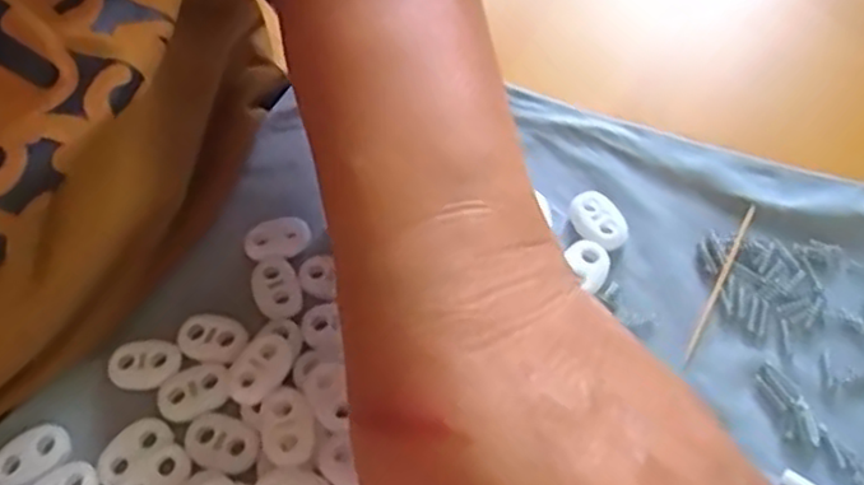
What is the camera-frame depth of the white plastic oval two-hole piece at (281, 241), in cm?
27.5
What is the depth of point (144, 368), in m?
0.246
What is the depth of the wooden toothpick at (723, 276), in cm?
25.8
